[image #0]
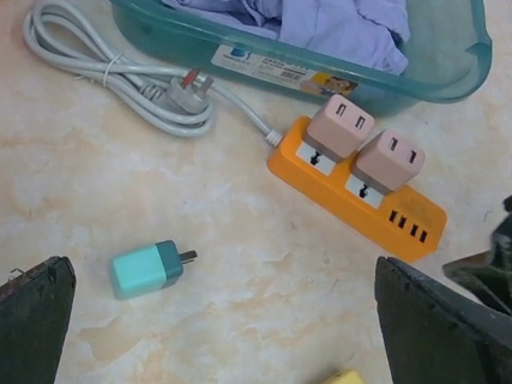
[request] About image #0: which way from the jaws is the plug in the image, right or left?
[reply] left
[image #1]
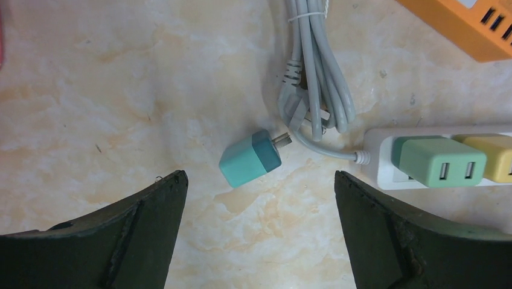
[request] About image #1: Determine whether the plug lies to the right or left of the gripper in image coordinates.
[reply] right
